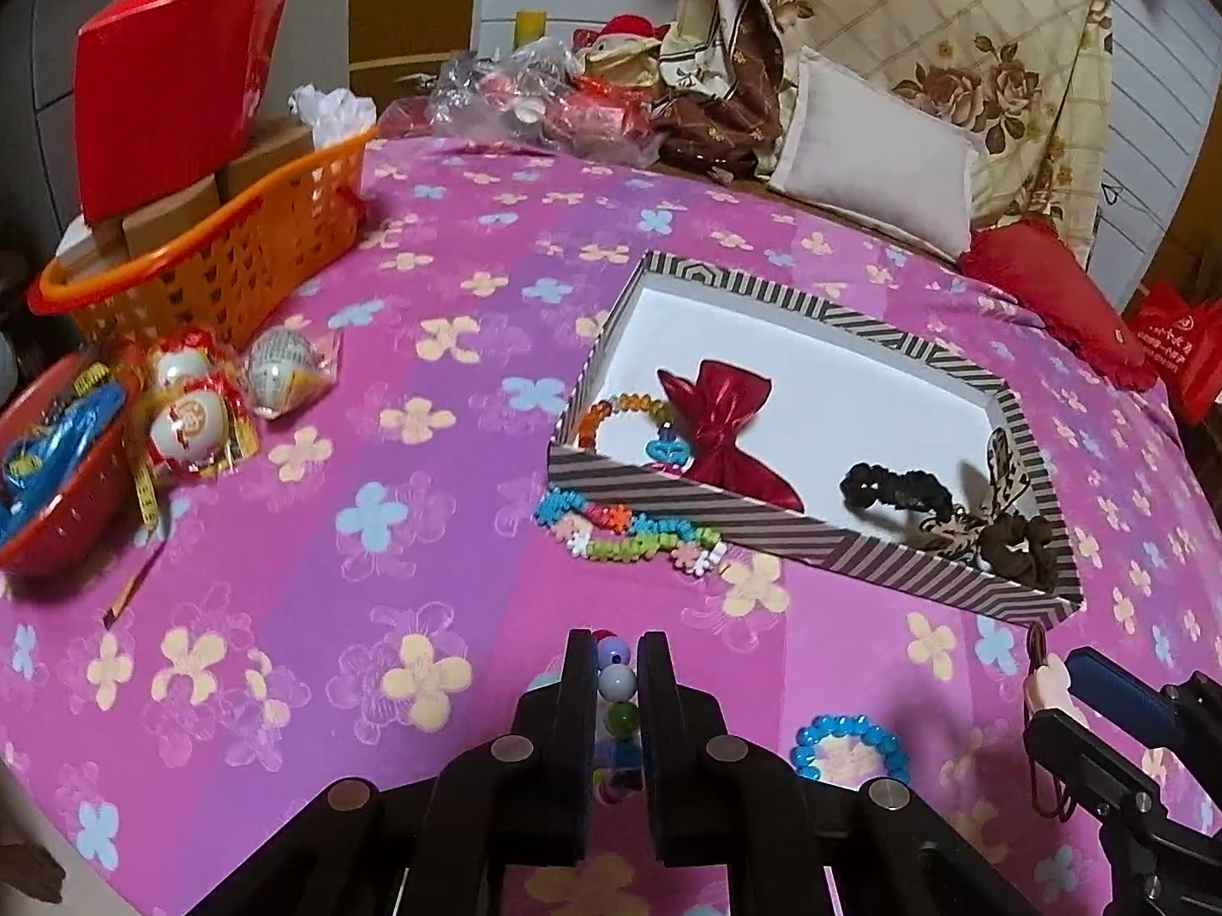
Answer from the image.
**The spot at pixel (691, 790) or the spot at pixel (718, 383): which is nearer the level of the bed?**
spot at pixel (718, 383)

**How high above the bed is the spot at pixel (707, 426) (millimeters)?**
22

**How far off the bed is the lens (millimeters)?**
213

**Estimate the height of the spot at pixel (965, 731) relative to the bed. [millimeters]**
0

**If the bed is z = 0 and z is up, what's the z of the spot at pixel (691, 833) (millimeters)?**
136

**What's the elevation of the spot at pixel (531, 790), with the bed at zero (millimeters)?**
129

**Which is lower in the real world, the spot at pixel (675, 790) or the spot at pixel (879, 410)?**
spot at pixel (879, 410)

